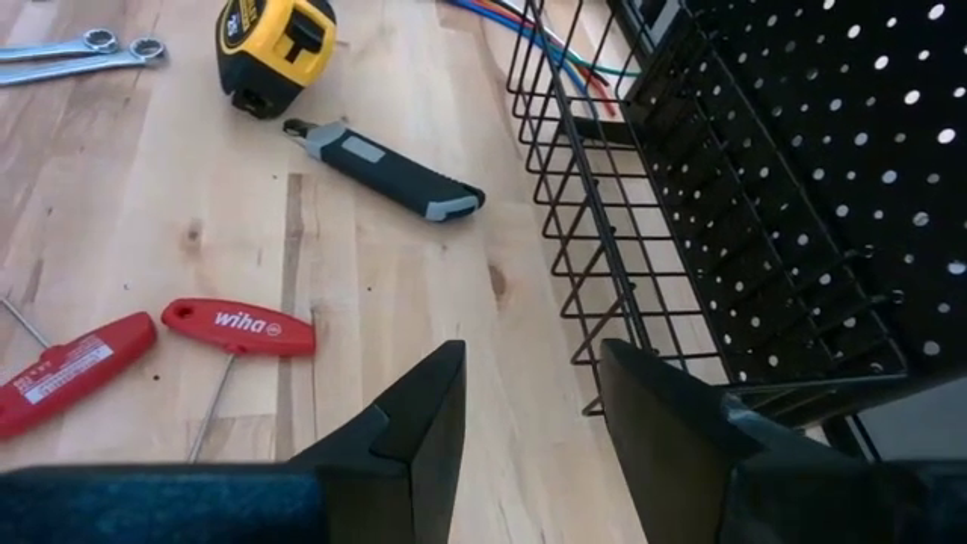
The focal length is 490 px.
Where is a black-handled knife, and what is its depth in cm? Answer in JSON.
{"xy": [434, 195], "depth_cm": 33.0}
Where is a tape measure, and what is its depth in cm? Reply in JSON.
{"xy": [277, 32], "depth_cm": 30.6}
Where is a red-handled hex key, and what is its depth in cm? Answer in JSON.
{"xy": [236, 325], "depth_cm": 25.4}
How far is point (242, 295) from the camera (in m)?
0.278
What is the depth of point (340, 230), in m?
0.320
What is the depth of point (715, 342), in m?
0.328
